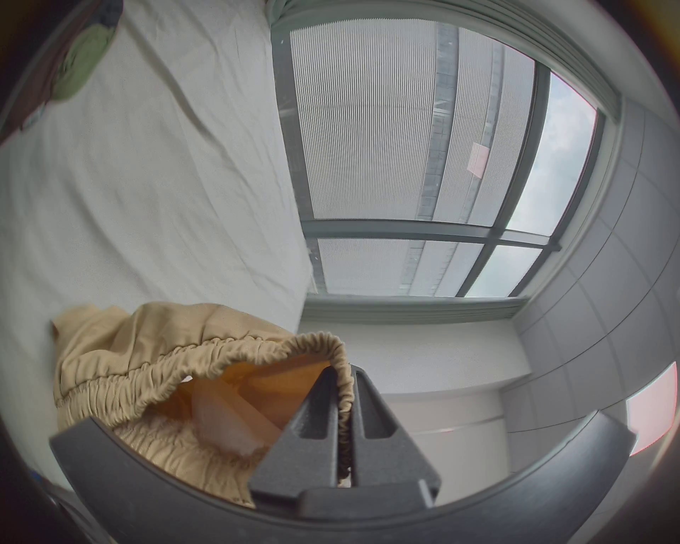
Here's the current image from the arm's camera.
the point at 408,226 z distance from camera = 1.33m
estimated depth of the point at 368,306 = 1.82m
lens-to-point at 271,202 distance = 0.81m
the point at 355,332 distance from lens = 2.00m
